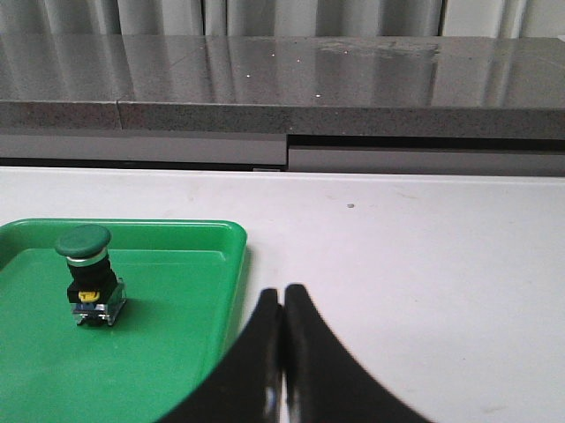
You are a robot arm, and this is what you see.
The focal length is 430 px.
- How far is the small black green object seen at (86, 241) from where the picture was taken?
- roughly 0.327 m
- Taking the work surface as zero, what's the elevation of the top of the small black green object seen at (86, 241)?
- roughly 0.078 m
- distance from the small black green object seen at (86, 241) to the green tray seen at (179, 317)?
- roughly 0.098 m
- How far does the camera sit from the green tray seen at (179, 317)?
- roughly 0.363 m
